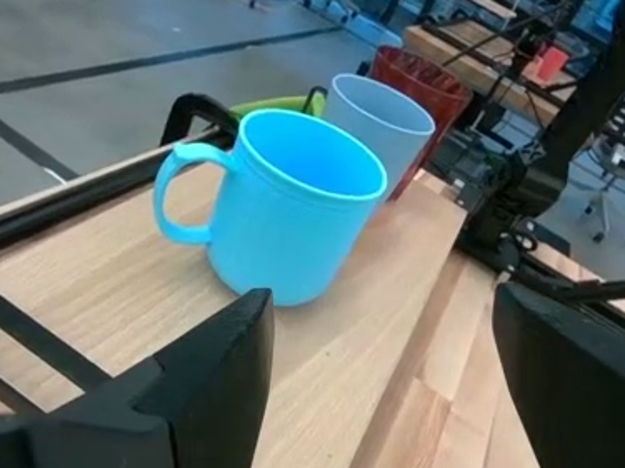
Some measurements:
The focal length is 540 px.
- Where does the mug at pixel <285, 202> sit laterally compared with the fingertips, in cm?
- I'd say 3.4 centimeters left.
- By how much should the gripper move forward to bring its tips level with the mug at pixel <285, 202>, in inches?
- Roughly 6.3 inches.
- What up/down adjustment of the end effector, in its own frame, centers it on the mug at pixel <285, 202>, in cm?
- You'd move 3.0 centimeters down.
